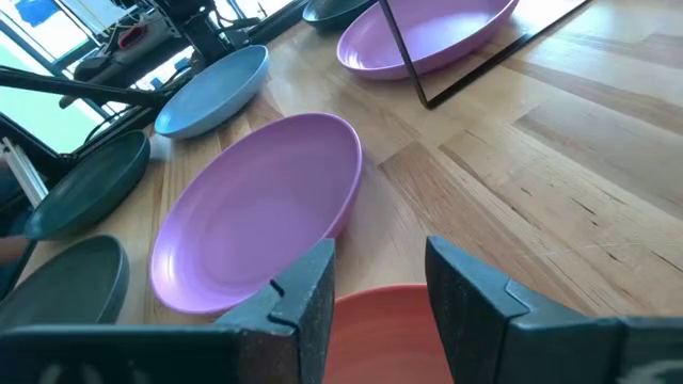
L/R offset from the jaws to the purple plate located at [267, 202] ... 0.084 meters left
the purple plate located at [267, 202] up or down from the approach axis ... down
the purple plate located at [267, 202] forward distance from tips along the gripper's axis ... 0.191 meters
